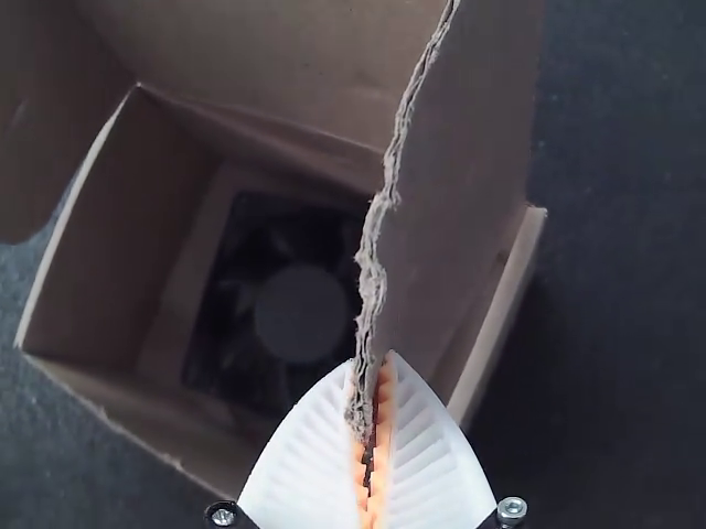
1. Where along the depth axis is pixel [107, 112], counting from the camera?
Maybe 22.3 cm.
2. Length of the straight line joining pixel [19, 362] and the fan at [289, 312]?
Somewhere around 19.1 cm.
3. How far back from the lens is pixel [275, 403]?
That's 27.1 cm.
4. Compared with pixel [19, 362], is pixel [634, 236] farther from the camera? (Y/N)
N
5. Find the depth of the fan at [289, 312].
Roughly 27.5 cm.
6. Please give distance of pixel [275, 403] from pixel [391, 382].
Around 15.3 cm.
